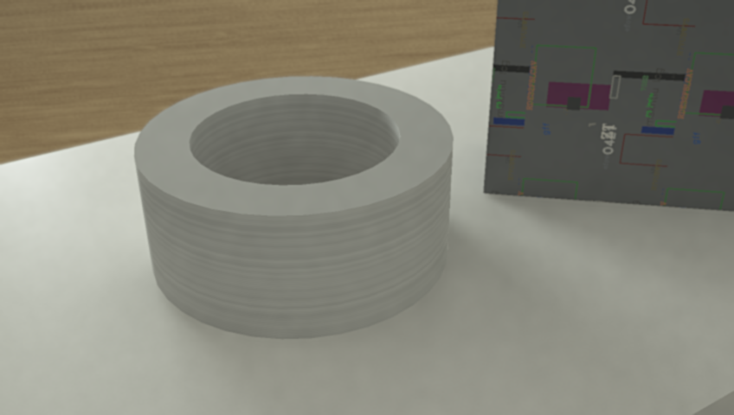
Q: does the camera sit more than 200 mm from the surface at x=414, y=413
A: Yes.
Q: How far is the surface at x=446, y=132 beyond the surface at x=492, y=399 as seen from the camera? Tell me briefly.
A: Depth difference is 51 mm.
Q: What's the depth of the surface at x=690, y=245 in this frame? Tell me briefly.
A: The camera is 327 mm from the surface at x=690, y=245.
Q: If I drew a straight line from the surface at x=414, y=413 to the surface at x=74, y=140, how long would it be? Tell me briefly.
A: approx 2778 mm
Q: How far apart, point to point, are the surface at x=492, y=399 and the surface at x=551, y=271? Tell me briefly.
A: Close to 75 mm.
